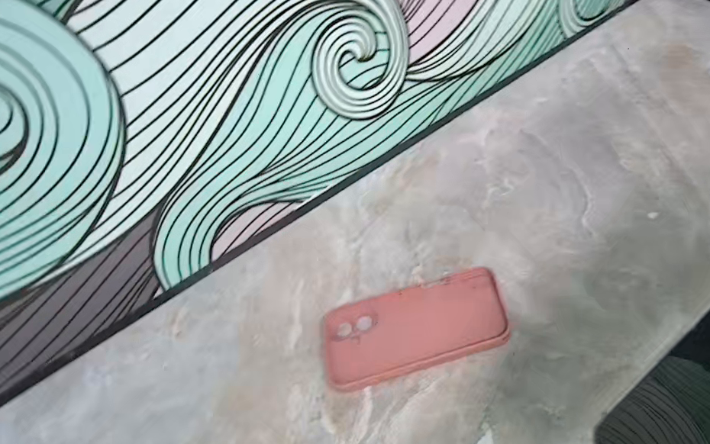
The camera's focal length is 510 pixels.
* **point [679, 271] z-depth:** 37 cm
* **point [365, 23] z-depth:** 57 cm
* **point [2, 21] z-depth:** 46 cm
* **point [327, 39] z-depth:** 56 cm
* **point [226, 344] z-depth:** 48 cm
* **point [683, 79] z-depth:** 52 cm
